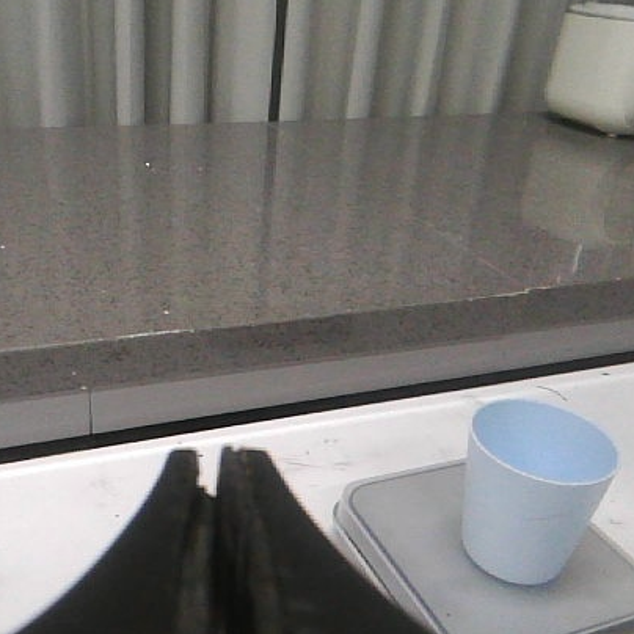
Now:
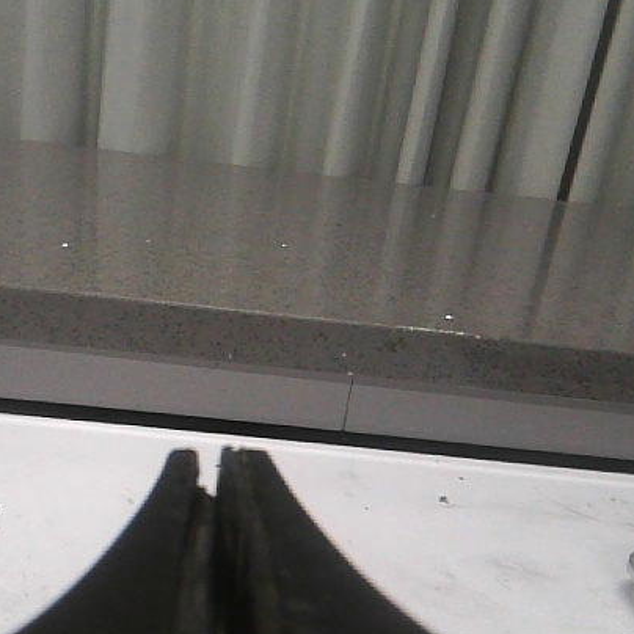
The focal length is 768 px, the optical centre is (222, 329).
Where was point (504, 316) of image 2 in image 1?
[216, 296]
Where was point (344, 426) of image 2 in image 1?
[91, 429]
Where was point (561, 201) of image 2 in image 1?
[272, 123]
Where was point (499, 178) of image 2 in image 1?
[215, 105]
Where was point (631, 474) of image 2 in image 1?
[340, 409]
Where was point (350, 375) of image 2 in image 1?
[85, 389]
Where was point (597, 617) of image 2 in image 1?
hidden
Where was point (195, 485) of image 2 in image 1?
on the gripper
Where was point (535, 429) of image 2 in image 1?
[257, 394]
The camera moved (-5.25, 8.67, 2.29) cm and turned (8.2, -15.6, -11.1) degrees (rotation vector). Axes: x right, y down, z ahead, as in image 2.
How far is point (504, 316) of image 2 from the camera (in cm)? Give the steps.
Same point in image 1: (216, 296)
Lens distortion: small
With the camera's turn undone = (216, 296) rotated by (-8.2, 15.6, 11.1) degrees = (425, 427)
Disparity in y = 427 - 316 = 111 px
Pixels from centre = 427 - 329 = 98 px
Depth = (focal length * move down - pixels from centre * move ahead) / disparity = (768 * 8.67 - 98 * 2.29) / 111 = (6658.56 - 224.42) / 111 = 6434.14 / 111 = 58.0 cm
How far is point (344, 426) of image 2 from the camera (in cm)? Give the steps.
Same point in image 1: (91, 429)
Lens distortion: small
With the camera's turn undone = (91, 429) rotated by (-8.2, 15.6, 11.1) degrees = (272, 534)
Disparity in y = 534 - 426 = 108 px
Pixels from centre = 534 - 329 = 205 px
Depth = (focal length * move down - pixels from centre * move ahead) / disparity = (768 * 8.67 - 205 * 2.29) / 108 = (6658.56 - 469.45) / 108 = 6189.11 / 108 = 57.3 cm
